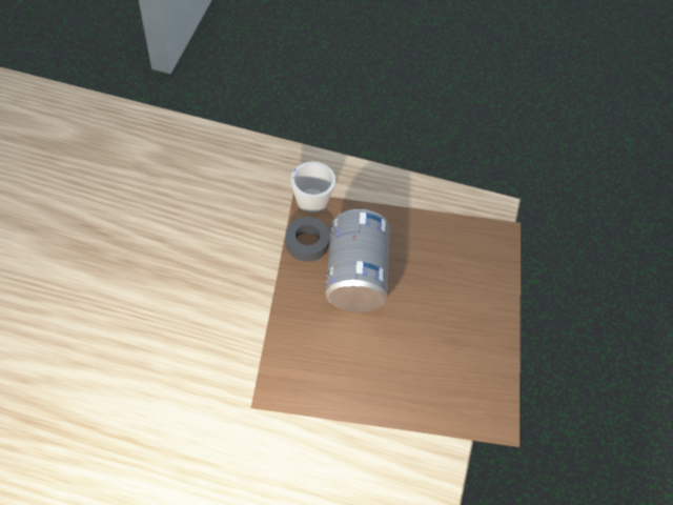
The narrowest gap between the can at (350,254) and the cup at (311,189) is 3.8 centimeters.
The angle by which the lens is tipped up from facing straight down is 33 deg.
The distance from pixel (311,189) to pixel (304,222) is 6.8 centimeters.
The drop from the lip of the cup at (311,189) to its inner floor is 4.3 centimeters.
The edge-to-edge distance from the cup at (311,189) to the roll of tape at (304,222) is 1.6 centimeters.
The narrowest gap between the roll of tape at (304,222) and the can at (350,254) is 0.5 centimeters.
